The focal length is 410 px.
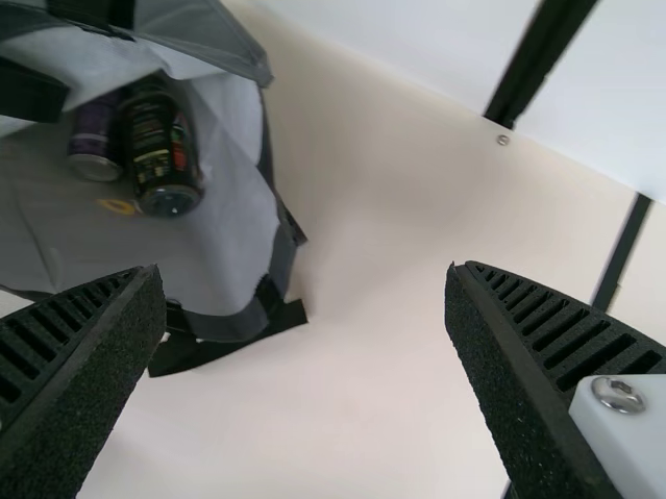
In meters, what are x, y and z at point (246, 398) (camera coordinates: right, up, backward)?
(-0.084, -0.145, -0.399)

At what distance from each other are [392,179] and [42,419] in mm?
436

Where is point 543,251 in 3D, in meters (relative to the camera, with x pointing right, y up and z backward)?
(0.227, -0.002, -0.439)

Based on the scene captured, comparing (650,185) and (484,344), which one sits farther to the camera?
(650,185)

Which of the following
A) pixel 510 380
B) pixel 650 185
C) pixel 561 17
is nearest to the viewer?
pixel 510 380

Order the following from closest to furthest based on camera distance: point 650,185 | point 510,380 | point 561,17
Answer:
1. point 510,380
2. point 561,17
3. point 650,185

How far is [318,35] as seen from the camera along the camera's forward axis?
1.757 feet

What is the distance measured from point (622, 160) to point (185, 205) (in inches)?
18.50

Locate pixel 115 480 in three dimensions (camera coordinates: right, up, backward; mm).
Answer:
(-202, -215, -377)

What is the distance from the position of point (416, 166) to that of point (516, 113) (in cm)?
12.7

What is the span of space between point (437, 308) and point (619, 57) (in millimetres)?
278

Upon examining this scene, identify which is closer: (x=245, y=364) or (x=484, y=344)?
(x=484, y=344)

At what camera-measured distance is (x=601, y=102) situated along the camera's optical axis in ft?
1.293

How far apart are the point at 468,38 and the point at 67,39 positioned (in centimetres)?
36.2

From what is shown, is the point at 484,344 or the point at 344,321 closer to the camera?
the point at 484,344

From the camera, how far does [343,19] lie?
488 mm

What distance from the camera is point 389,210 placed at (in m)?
0.458

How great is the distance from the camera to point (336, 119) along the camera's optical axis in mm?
498

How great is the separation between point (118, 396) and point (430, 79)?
496mm

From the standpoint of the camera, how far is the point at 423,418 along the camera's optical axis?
1.277 feet

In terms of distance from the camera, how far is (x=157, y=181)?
0.407m

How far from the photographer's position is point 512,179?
0.467m

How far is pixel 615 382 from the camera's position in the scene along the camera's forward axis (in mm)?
63
